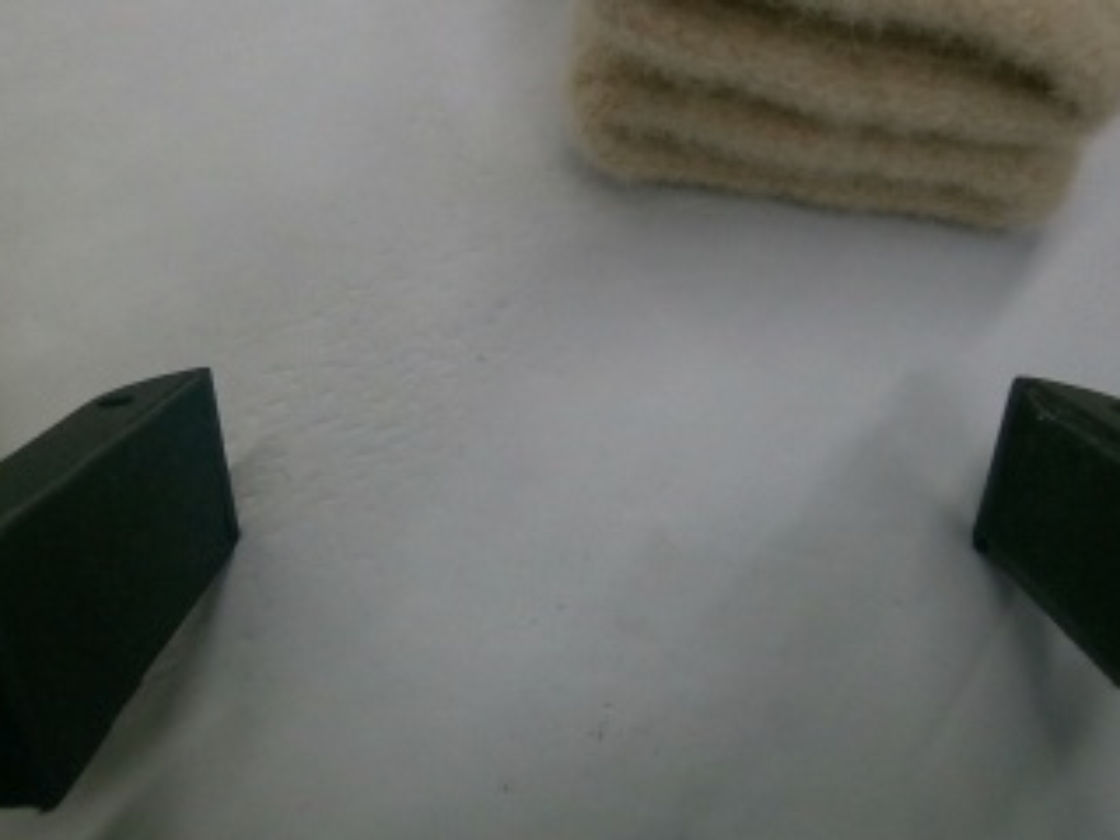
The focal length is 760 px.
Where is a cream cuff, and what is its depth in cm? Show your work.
Location: (848, 106)
Edge pixels: (575, 115), (1114, 115)
Size in the image = 1114 - 575 = 539 px
Physical size ≈ 6.8 cm
Depth = focal length * physical size / size in the image = 760 * 6.8 / 539 = 9.6 cm
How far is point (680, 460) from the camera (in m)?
0.100
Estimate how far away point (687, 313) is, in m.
0.109
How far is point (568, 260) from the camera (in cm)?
11.2
